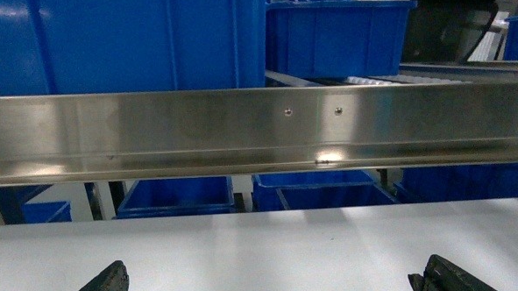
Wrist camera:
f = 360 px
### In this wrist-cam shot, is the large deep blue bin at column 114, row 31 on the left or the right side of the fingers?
Looks like left.

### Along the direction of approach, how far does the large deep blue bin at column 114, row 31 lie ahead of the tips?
I'd say 0.326 m.

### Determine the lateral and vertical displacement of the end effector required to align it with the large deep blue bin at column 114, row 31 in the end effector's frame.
You'd move 0.143 m left and 0.030 m up.

